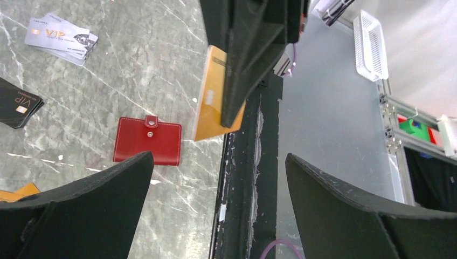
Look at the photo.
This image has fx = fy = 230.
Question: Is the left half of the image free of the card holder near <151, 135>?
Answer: No.

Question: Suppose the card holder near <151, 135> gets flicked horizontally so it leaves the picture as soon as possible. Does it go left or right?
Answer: Left.

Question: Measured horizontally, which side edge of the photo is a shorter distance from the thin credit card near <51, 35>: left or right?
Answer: Left.

